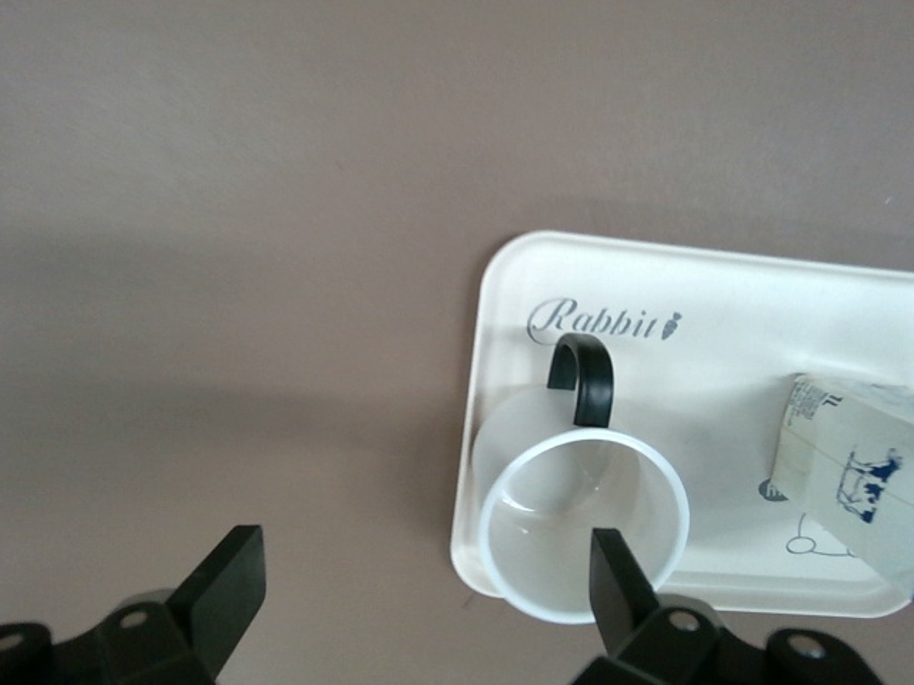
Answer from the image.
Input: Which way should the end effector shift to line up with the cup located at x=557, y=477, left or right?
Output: It's right for the cup located at x=557, y=477.
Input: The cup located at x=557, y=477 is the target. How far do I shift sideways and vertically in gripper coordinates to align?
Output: Move the gripper 6.7 cm right and 2.9 cm down.
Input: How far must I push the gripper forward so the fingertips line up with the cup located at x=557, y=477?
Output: 16.4 cm from the fingertips.
